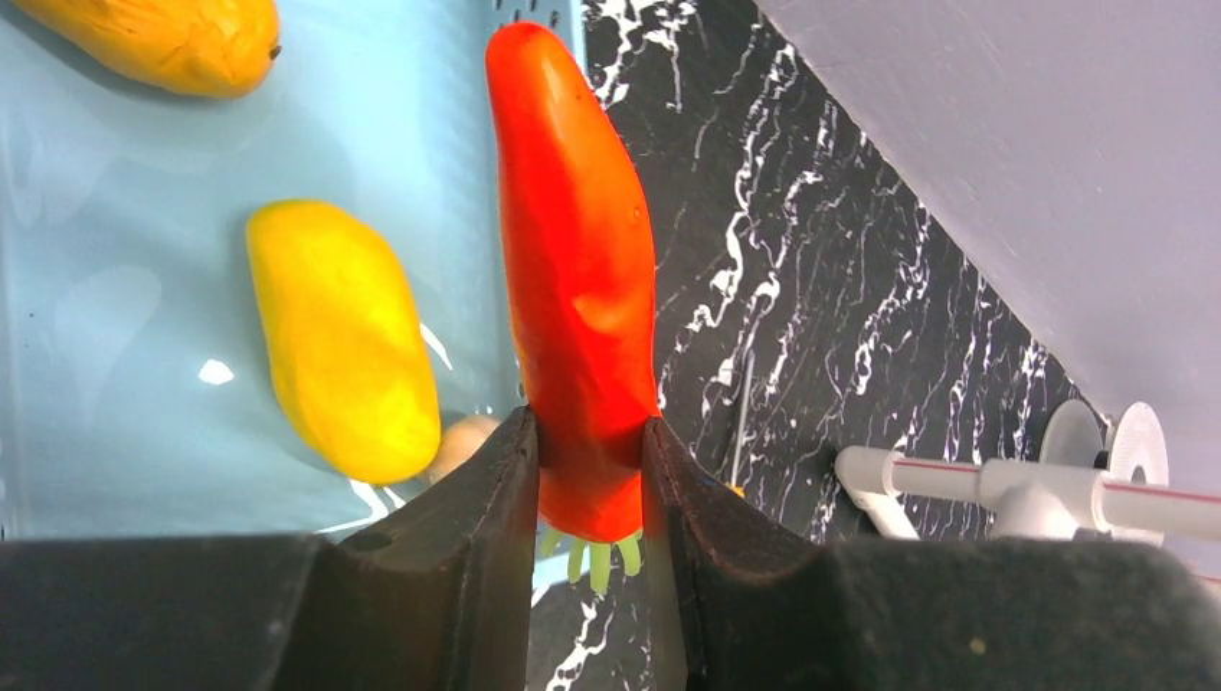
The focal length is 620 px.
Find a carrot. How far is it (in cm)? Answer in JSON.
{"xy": [573, 209], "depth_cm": 9.2}
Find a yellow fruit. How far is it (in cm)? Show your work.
Pixel: (353, 385)
Edges: (317, 201), (373, 482)
Span in the image = √((373 - 317)² + (482 - 201)²) = 287 px
Real span ≈ 11.5 cm
Depth = focal length · real span / span in the image = 620 · 11.5 / 287 = 24.8 cm
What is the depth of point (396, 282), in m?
0.25
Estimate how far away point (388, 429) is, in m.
0.24
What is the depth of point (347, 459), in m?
0.25
